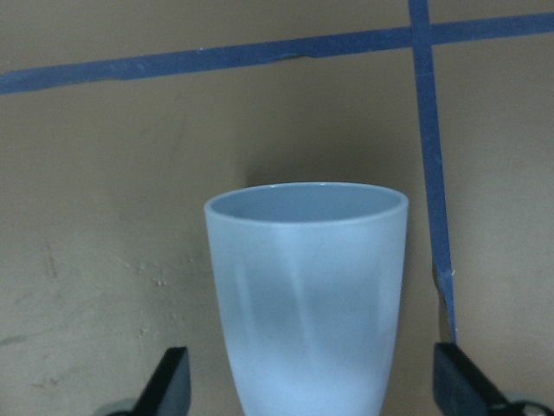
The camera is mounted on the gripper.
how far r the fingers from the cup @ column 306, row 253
Approximately 0.053m.

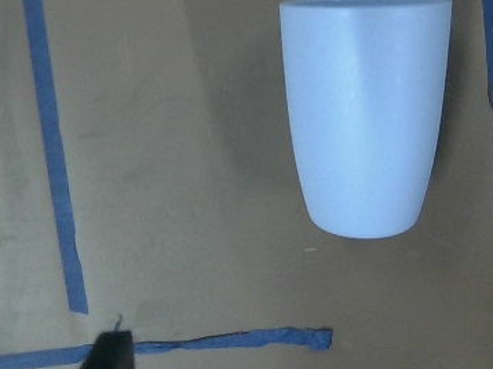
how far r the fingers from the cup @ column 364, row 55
Approximately 0.137m.

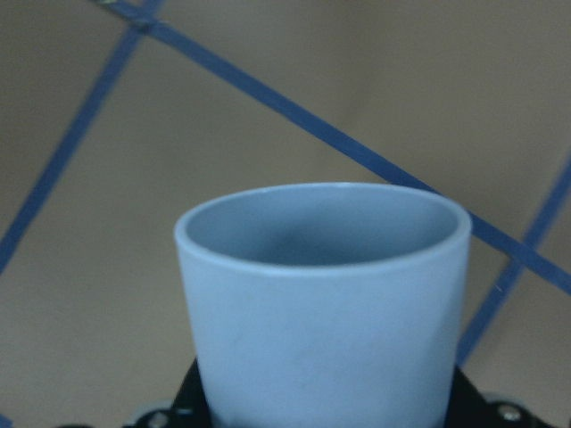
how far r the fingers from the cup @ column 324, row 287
Approximately 0.061m.

